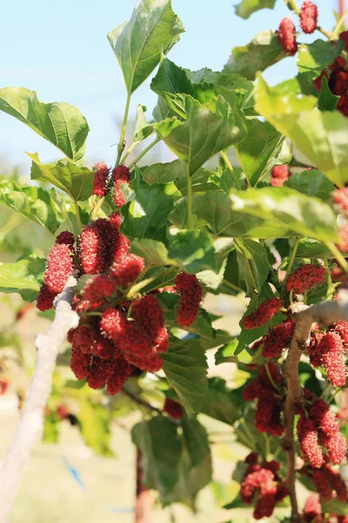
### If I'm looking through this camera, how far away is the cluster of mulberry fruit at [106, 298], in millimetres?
Roughly 444 mm

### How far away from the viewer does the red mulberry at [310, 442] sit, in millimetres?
Roughly 529 mm

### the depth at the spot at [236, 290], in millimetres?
Roughly 671 mm

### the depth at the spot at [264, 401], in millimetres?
Roughly 583 mm

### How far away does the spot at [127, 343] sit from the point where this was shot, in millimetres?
Roughly 423 mm

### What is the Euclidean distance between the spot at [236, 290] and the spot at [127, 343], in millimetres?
Roughly 258 mm

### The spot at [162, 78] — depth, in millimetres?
Roughly 505 mm

